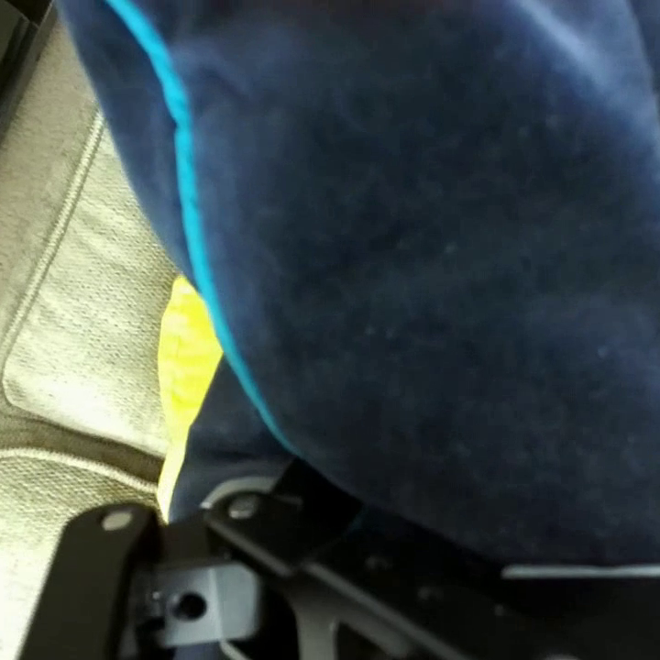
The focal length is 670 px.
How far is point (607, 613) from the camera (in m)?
0.08
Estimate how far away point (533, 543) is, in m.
0.09
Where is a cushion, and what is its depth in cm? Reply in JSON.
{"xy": [75, 333], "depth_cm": 44.8}
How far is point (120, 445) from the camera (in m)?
0.47
